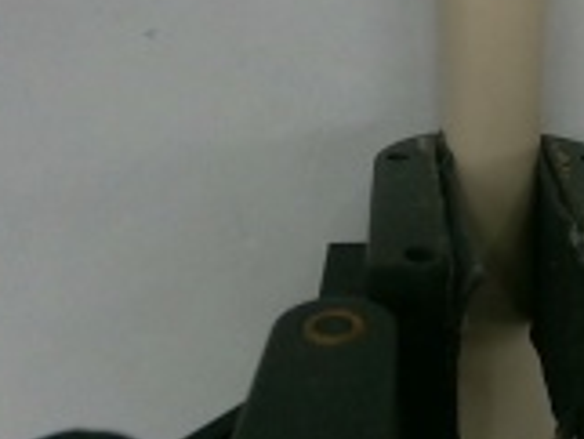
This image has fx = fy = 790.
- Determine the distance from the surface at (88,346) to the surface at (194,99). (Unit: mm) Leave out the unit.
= 37
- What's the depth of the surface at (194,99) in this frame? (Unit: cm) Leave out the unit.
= 11.1
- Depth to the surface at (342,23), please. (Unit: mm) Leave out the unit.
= 108
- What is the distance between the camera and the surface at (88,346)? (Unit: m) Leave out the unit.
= 0.117
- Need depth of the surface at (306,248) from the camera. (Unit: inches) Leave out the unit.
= 4.4
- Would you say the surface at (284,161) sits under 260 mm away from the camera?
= Yes.
